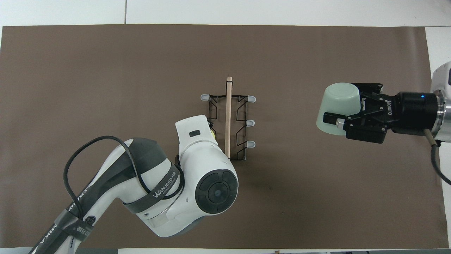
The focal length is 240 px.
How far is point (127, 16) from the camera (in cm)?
90.2
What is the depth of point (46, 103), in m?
0.872
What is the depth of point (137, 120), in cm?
86.0
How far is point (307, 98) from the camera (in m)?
0.875
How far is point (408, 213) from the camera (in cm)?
81.8
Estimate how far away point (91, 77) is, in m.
0.880
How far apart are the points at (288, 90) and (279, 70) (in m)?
0.078
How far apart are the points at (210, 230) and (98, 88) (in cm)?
64.0
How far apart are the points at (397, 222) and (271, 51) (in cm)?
72.9
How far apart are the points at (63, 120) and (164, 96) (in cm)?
36.3
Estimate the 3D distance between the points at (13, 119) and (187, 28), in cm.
70.8
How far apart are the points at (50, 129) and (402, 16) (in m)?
1.363
